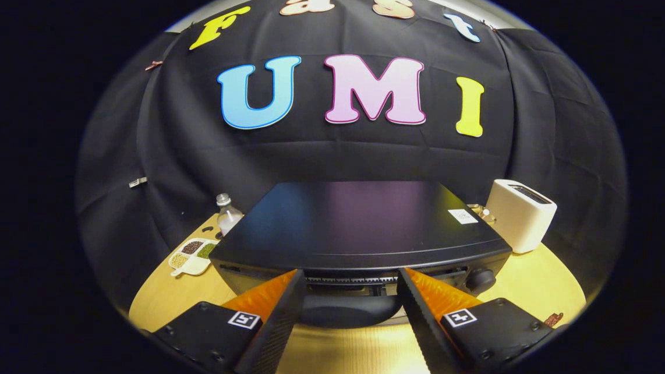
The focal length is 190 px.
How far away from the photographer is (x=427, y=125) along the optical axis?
0.61m

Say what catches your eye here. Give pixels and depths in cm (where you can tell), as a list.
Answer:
- plastic bottle (227, 214): 32.7 cm
- white toaster (519, 214)
- knob (480, 279): 13.0 cm
- table (531, 282)
- toaster oven (353, 223): 20.4 cm
- divided tray (191, 255)

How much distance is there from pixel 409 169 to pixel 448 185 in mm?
205

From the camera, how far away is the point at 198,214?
649 millimetres

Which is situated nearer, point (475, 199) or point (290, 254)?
point (290, 254)

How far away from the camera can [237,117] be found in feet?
1.90

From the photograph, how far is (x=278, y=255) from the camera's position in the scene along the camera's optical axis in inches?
6.27

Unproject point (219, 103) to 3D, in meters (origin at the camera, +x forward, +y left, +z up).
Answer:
(0.546, 0.424, 0.356)

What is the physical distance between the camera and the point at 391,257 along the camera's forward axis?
14.5cm

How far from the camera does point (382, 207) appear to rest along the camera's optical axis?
237mm

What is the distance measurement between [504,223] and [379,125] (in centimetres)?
53.4

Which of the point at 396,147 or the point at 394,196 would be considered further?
the point at 396,147

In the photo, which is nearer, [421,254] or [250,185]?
[421,254]

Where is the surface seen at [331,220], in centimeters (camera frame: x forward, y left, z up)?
(21.4, 0.2, -4.4)

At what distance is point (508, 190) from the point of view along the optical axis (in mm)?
336

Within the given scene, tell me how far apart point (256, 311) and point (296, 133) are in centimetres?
61.9

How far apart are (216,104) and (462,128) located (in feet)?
3.14

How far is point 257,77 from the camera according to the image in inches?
20.93
